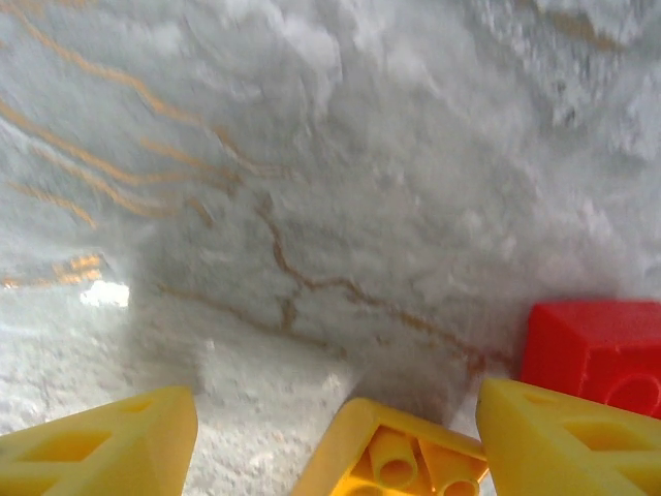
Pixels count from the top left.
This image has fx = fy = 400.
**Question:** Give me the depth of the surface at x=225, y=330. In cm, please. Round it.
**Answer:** about 10 cm

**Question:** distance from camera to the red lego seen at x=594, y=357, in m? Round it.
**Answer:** about 0.08 m

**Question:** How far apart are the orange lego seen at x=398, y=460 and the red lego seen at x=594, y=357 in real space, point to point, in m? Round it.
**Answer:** about 0.05 m

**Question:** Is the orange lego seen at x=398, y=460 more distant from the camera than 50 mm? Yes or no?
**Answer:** yes

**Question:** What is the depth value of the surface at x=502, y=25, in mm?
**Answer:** about 81 mm

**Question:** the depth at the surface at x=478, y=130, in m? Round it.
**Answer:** about 0.09 m

